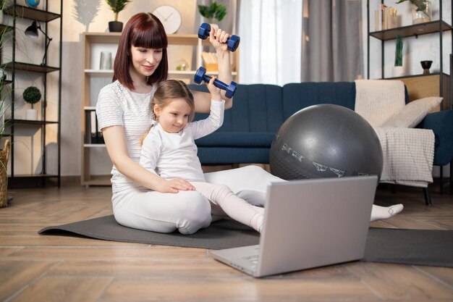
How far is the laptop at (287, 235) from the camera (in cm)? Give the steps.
Endpoints: (211, 251), (366, 242)
Physical size ~ 35.5 cm
Apparent size = sqrt((366 - 211)**2 + (251 - 242)**2) = 155 px
Focal length ~ 440 px
Distance = focal length * physical size / apparent size = 440 * 35.5 / 155 = 100.8 cm
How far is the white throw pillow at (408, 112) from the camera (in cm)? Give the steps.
Endpoints: (381, 126), (442, 98)
Physical size ~ 43.0 cm
Apparent size = sqrt((442 - 381)**2 + (126 - 98)**2) = 67 px
Distance = focal length * physical size / apparent size = 440 * 43.0 / 67 = 282.4 cm
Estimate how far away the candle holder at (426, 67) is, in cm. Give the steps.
Endpoints: (426, 60), (426, 74)
Physical size ~ 11.5 cm
Apparent size = 74 - 60 = 14 px
Distance = focal length * physical size / apparent size = 440 * 11.5 / 14 = 361.4 cm
